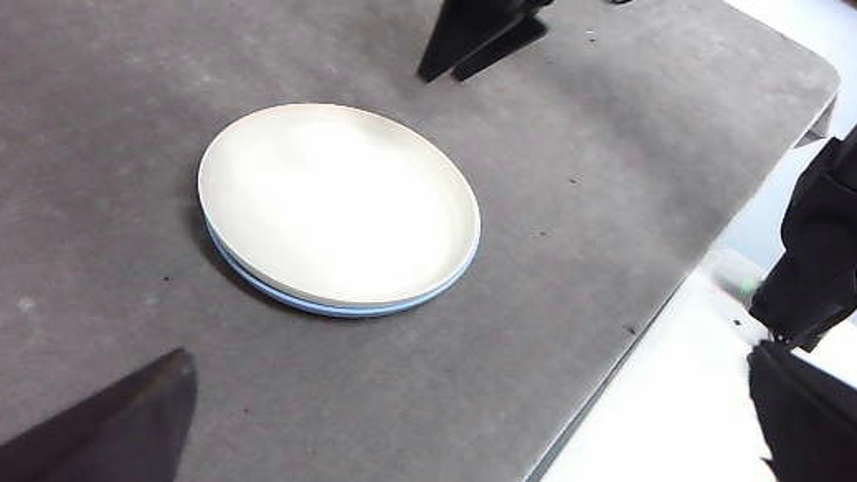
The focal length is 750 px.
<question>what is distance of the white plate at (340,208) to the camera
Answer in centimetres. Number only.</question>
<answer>55.8</answer>
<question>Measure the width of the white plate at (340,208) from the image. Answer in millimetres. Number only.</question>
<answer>201</answer>
